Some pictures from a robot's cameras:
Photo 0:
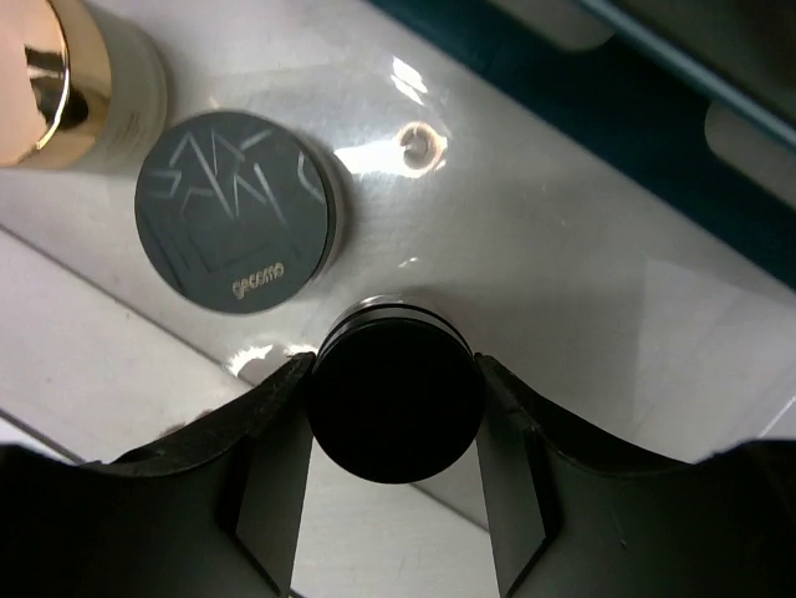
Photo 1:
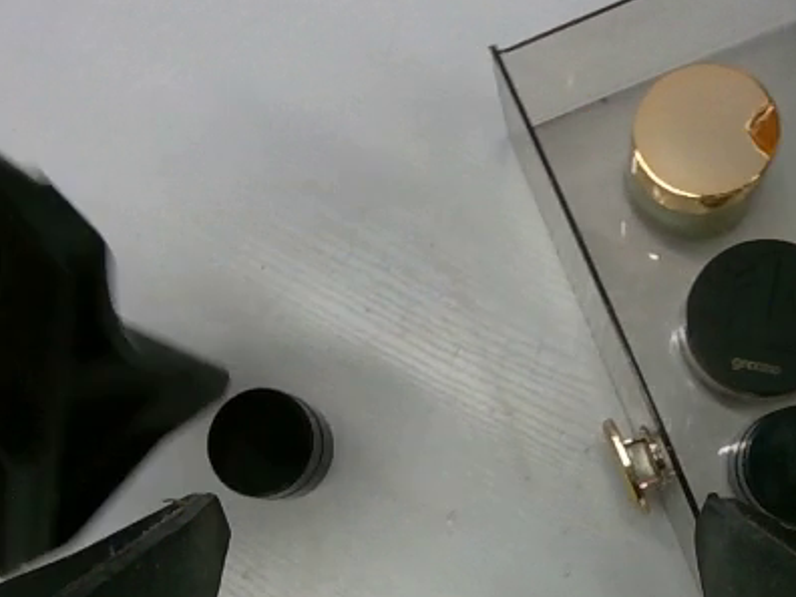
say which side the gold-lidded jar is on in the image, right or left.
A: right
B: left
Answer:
A
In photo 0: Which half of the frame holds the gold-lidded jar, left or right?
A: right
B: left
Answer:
B
